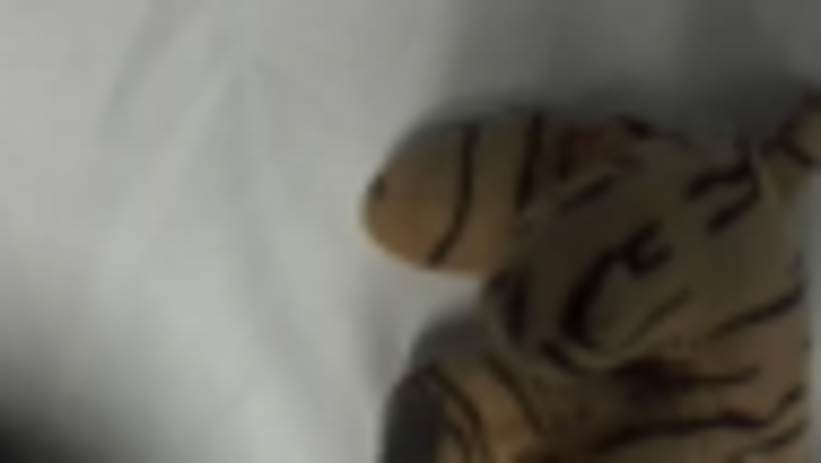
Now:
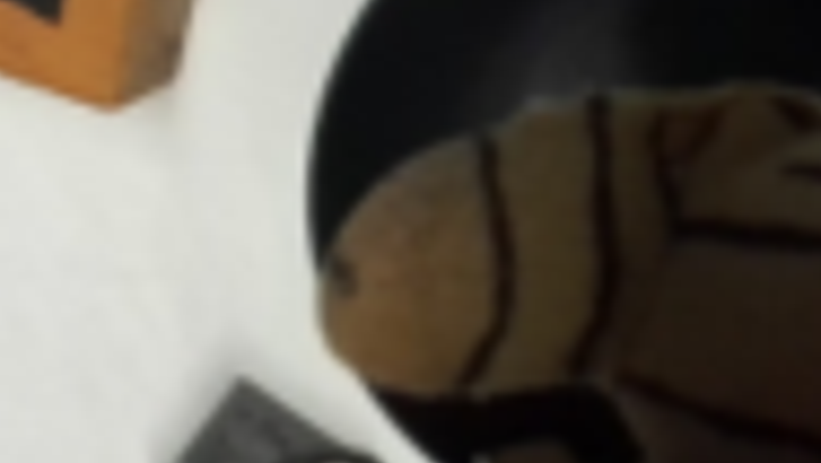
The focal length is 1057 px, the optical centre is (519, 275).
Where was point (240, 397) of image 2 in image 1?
out of view
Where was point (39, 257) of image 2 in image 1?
out of view
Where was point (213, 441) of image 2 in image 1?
out of view
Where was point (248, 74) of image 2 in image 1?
out of view
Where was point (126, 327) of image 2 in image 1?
out of view
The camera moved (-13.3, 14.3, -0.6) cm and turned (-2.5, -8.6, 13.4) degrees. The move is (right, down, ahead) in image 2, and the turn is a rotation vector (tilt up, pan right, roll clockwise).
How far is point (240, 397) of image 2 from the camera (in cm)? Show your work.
Match in image 1: out of view, so can't triangulate
Estimated depth ≈ 33.7 cm
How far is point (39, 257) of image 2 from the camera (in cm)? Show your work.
Match in image 1: out of view, so can't triangulate
Estimated depth ≈ 33.4 cm
